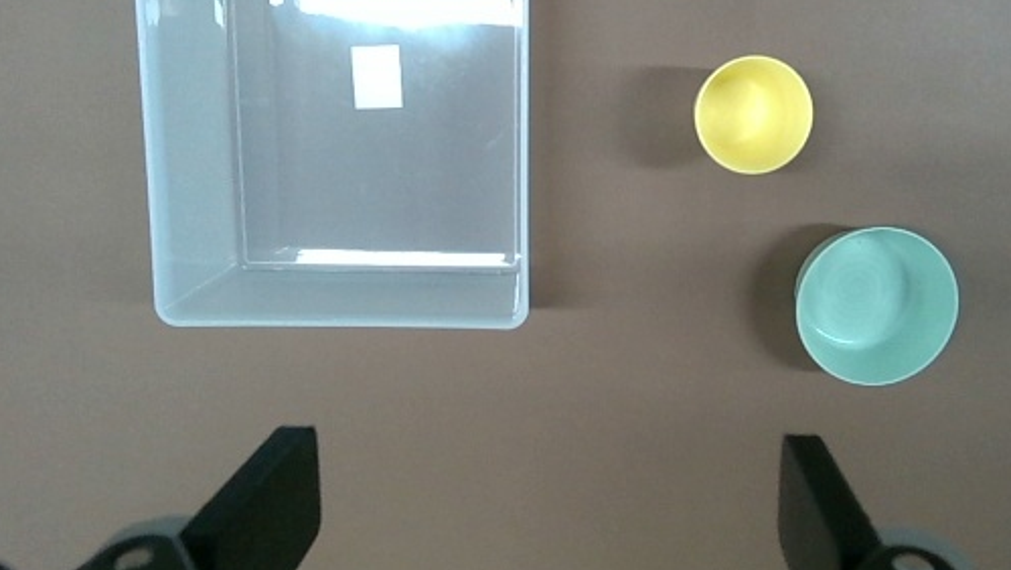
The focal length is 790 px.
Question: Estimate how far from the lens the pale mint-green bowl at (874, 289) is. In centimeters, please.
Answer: 61.2 centimeters

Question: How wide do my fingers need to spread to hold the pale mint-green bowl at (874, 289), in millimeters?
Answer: 116 millimeters

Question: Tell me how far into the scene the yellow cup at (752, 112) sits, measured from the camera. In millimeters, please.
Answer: 587 millimeters

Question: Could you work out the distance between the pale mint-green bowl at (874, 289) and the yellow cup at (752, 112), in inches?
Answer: 6.7 inches

